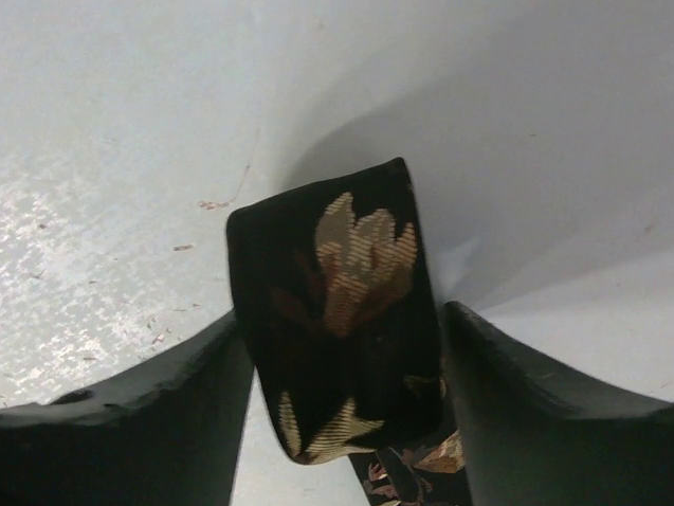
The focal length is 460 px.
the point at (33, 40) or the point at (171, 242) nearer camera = the point at (33, 40)
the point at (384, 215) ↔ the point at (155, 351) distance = 4.3 inches
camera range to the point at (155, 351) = 6.4 inches
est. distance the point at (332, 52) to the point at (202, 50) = 1.3 inches
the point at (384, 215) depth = 3.7 inches
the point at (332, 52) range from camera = 4.4 inches
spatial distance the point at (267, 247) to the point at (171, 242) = 2.2 inches
